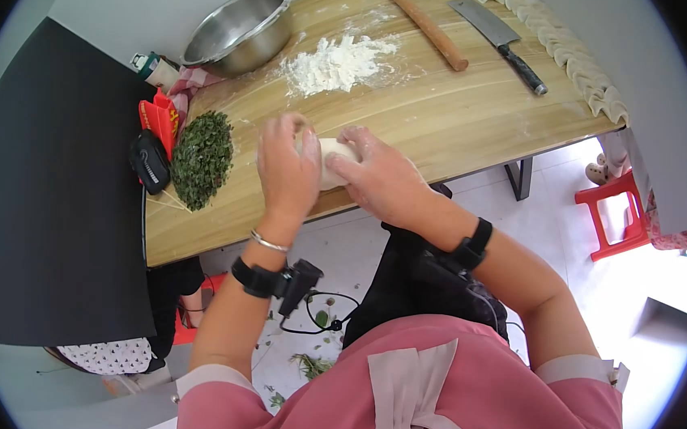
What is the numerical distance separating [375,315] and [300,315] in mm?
674

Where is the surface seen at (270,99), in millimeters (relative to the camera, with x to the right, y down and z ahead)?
(-139, -222, 428)

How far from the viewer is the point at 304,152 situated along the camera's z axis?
0.268 meters

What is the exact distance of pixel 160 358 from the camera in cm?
64.9

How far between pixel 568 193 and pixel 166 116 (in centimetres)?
142.9

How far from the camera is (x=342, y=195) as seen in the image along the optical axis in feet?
1.161

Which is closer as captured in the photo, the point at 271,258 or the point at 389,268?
the point at 271,258

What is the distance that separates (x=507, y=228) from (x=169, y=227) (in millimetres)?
1117

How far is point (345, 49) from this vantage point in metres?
0.391

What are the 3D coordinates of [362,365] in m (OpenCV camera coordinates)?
(0.024, 0.173, 0.249)

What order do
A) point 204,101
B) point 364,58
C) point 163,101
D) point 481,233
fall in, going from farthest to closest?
point 204,101 > point 163,101 > point 364,58 > point 481,233

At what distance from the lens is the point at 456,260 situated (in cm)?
27.1

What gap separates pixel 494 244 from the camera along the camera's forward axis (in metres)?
0.247

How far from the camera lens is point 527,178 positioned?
0.784 m

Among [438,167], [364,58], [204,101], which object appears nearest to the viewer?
[438,167]

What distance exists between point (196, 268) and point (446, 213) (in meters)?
1.038

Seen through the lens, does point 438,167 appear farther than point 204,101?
No

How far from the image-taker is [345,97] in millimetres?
380

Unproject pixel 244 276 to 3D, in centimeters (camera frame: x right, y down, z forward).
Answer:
(-11.4, 7.2, 26.5)

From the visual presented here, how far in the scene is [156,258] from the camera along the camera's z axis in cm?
45.4

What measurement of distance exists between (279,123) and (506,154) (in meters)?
0.312

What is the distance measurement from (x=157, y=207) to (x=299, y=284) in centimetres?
44.4

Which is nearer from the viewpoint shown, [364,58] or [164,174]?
[364,58]
